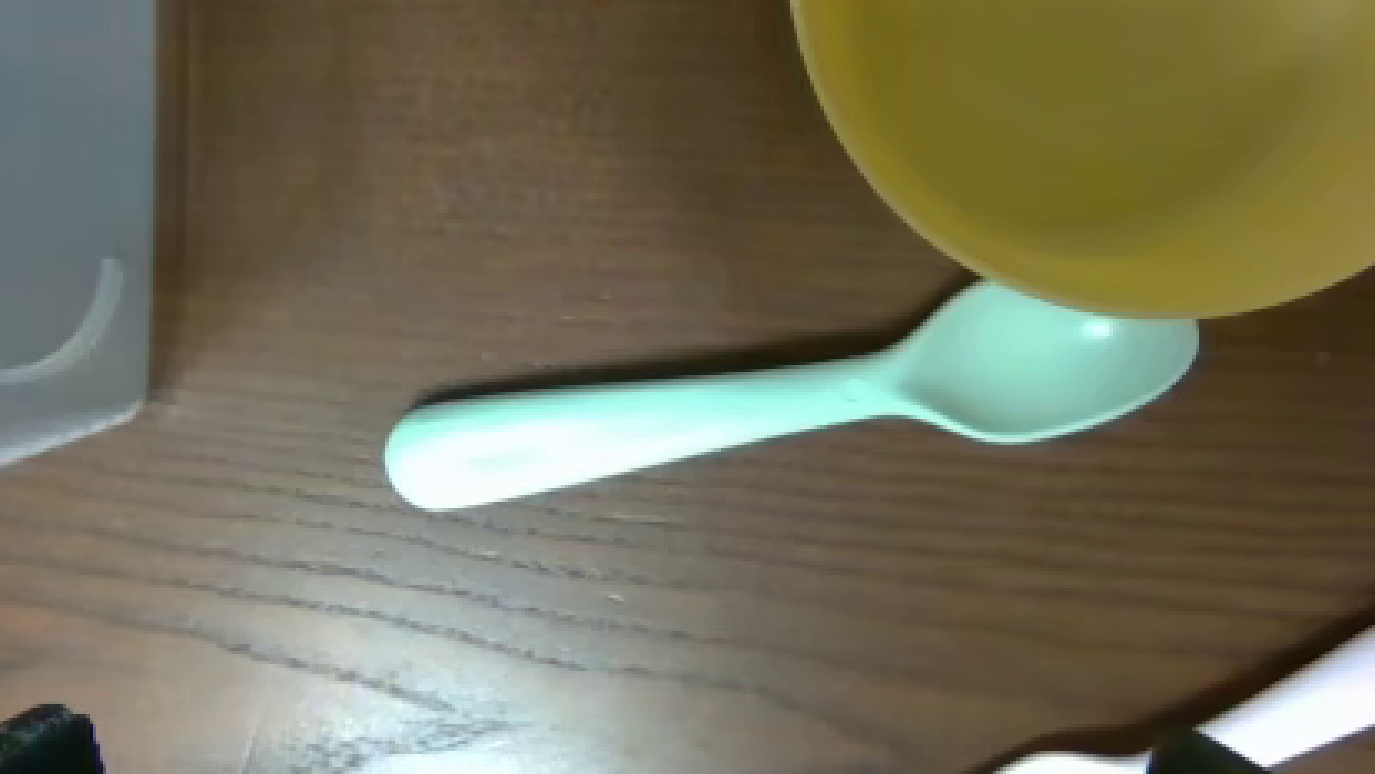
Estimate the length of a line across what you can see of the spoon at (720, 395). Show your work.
True span ≈ 16.0 cm
Opposite edges: (393, 433), (1198, 341)
Span in pixels = sqrt((1198 - 393)^2 + (433 - 341)^2) = 810 px
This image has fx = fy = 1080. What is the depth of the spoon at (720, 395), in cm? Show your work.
Distance = focal length * true span / span in pixels = 1080 * 16.0 / 810 = 21.3 cm
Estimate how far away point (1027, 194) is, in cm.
21.0
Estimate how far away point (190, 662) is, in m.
0.240
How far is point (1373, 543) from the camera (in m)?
0.213
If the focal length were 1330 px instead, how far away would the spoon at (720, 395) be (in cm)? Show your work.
Distance = focal length * true span / span in pixels = 1330 * 16.0 / 810 = 26.3 cm
